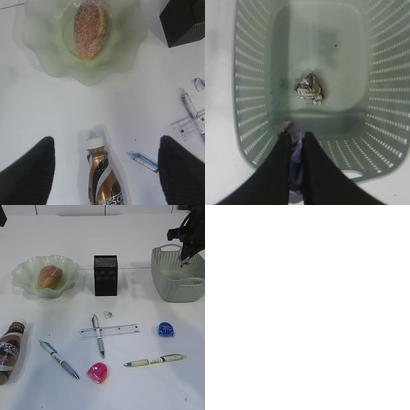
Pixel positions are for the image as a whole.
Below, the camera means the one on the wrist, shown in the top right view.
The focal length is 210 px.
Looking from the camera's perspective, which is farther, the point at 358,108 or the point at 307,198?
the point at 358,108

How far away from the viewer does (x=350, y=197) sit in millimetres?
63

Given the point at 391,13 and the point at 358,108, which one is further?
the point at 358,108

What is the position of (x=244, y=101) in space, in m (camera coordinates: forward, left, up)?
(0.198, 0.061, 0.001)

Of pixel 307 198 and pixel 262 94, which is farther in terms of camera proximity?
pixel 262 94

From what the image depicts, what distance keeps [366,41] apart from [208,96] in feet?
0.704

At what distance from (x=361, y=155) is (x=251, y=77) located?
14.1 centimetres

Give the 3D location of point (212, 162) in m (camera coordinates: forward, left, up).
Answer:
(0.270, 0.123, -0.077)

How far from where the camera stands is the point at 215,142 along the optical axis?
269mm

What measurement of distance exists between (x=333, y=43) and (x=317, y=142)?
19.4 centimetres

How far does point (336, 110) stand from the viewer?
0.885 ft

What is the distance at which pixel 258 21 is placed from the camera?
9.16 inches

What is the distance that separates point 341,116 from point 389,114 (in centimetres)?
6.5

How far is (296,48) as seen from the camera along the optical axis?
27.0cm

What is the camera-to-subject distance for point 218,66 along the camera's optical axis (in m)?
0.268

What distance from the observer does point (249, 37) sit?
213 mm

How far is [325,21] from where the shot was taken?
0.270 m
